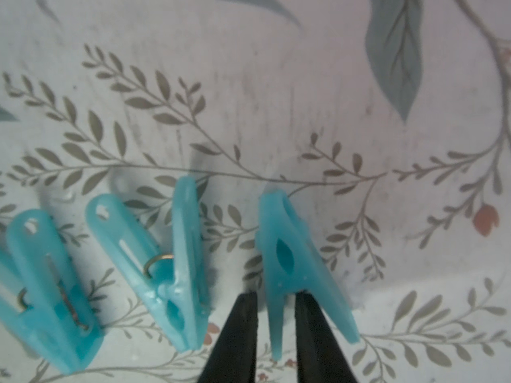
**Question:** Which direction, right or left, would the teal-blue clothespin @ [57, 332] need to go to end up on the other side of the teal clothespin @ [295, 271] as seen by the camera?
**Answer:** right

**Question:** Sweeping your eyes across the image from right to left, which do you reach first, the teal clothespin @ [295, 271] or the teal-blue clothespin @ [57, 332]?
**Answer:** the teal clothespin

